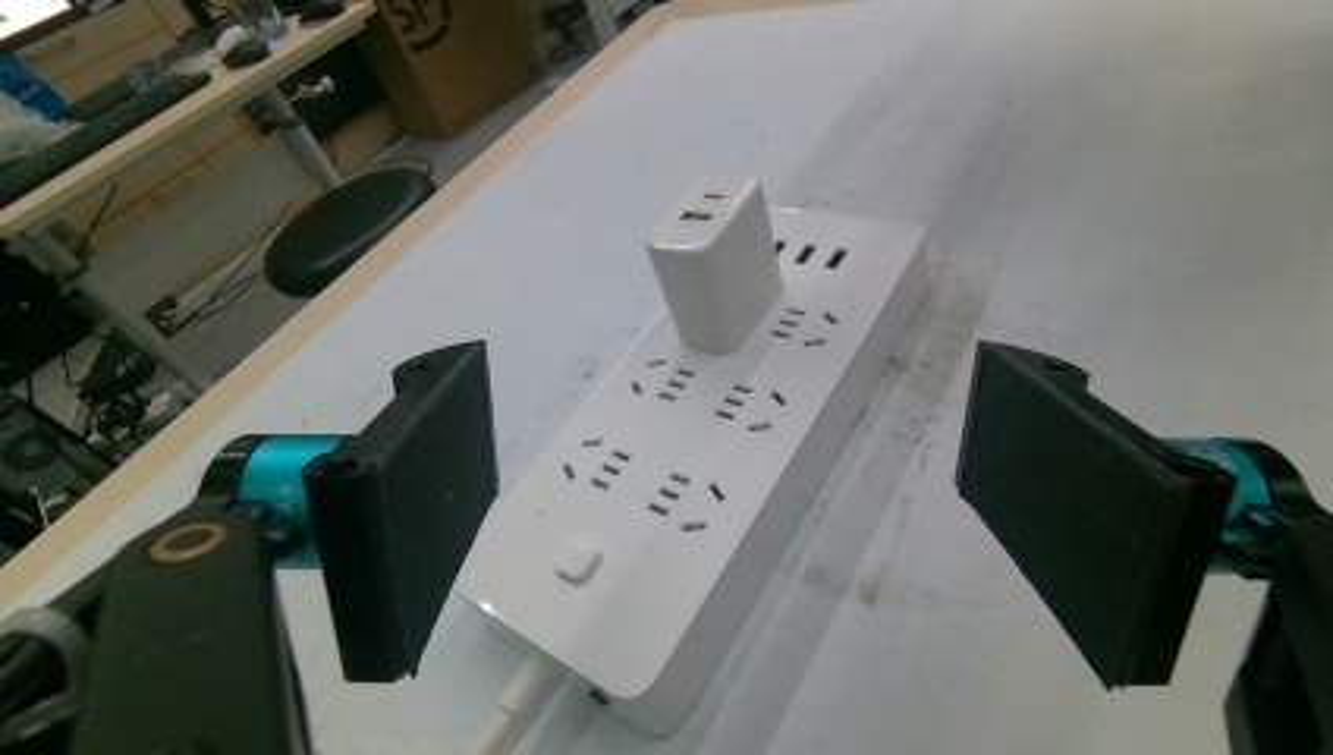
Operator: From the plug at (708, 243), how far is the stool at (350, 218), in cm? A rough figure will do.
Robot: 106 centimeters
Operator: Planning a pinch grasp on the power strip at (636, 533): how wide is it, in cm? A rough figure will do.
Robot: 9 centimeters
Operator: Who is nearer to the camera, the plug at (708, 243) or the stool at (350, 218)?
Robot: The plug
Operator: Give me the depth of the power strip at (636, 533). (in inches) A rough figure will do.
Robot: 8 inches
